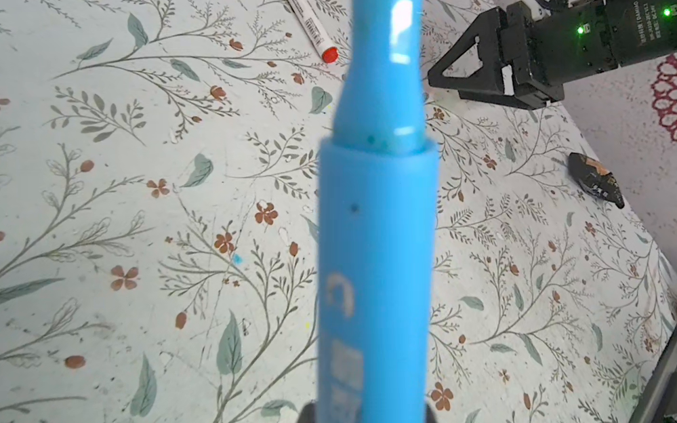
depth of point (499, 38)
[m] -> It's about 0.364 metres away.
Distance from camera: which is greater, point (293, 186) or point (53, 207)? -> Farther: point (293, 186)
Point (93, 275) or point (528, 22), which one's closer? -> Point (93, 275), by the look of it.
